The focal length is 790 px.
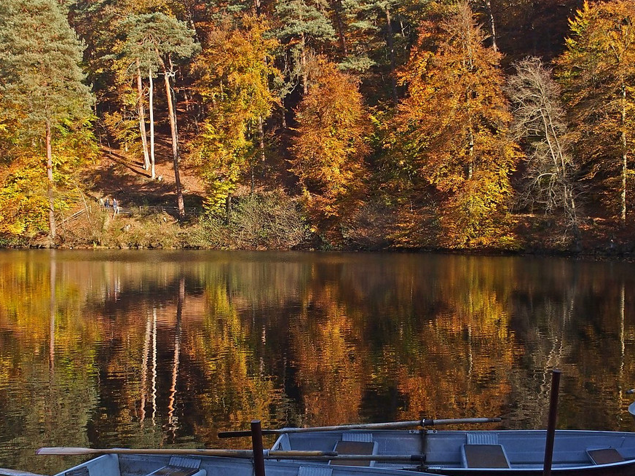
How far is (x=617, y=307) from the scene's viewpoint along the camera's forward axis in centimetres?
2631

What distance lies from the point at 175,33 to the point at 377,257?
77.4 ft

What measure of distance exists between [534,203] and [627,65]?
29.7 ft

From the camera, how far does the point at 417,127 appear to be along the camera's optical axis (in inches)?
1955

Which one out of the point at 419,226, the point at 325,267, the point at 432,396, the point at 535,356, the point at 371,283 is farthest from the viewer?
the point at 419,226

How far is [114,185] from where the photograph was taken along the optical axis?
60289 mm

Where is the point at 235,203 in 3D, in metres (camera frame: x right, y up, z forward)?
(-5.78, 2.43, 55.68)

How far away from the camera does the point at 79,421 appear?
13709 mm

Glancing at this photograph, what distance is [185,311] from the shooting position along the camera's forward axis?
26423 mm

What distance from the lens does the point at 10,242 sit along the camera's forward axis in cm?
5708

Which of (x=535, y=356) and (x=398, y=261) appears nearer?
(x=535, y=356)

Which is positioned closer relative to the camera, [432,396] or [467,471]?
[467,471]

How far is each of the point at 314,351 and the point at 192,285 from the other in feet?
48.0

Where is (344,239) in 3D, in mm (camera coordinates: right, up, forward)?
(1753, -82, 52791)

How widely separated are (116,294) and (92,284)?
3812 millimetres

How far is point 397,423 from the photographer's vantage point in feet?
33.1

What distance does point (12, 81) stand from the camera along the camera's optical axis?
181 ft

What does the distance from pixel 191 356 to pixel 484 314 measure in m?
10.4

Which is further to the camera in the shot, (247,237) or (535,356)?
(247,237)

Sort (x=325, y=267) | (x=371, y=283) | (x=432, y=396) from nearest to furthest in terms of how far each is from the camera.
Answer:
(x=432, y=396) → (x=371, y=283) → (x=325, y=267)

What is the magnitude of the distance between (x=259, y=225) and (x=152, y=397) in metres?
39.6

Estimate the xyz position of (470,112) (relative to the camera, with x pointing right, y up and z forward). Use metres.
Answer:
(8.91, 7.30, 46.64)

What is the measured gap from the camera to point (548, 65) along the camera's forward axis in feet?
171
